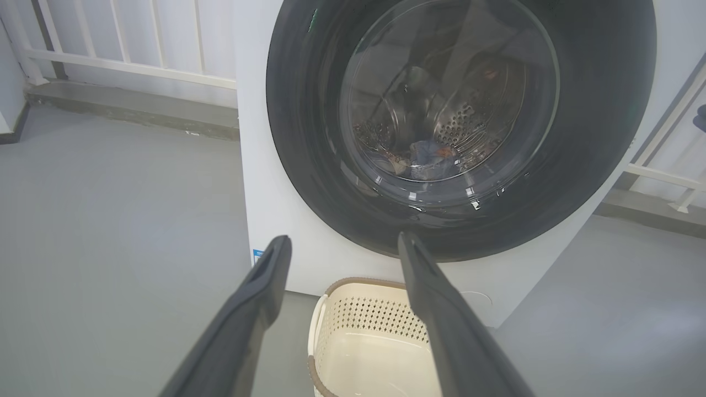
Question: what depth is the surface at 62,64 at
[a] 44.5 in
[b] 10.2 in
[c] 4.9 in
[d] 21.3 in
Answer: a

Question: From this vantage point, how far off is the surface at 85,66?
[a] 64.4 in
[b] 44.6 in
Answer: b

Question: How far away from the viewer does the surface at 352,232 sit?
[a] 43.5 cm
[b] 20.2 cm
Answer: a

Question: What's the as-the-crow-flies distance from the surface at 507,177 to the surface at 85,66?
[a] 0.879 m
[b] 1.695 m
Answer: b

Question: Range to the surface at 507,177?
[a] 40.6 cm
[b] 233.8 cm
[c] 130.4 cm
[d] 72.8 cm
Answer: a

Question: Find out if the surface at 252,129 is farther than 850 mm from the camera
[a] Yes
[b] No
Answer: b

